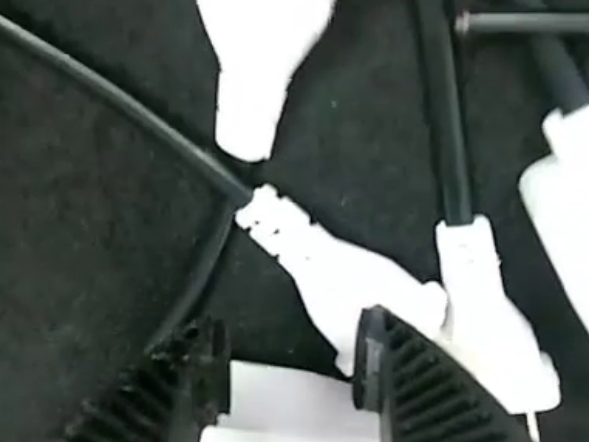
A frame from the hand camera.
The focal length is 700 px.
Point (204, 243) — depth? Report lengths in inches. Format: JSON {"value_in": 5.2}
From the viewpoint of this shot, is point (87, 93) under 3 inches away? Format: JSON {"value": false}
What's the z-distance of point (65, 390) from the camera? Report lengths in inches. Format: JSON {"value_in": 6.0}
